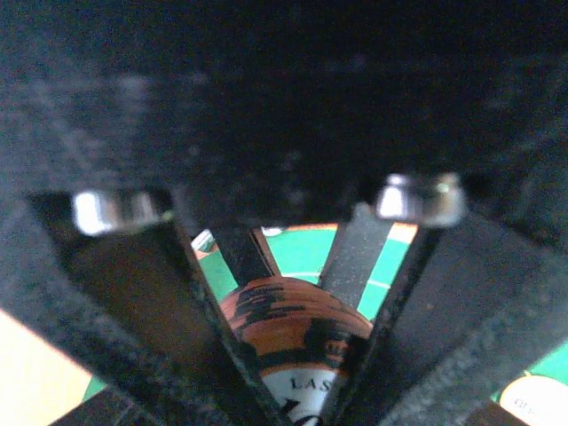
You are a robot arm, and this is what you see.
the spot at (14,381) z-depth (cm) = 37.6
sensor-to-spot at (354,394) distance (cm) = 6.5
the spot at (35,347) camera distance (cm) = 37.5
camera depth of the spot at (294,392) (cm) = 6.9
the spot at (466,109) range from camera (cm) = 3.4
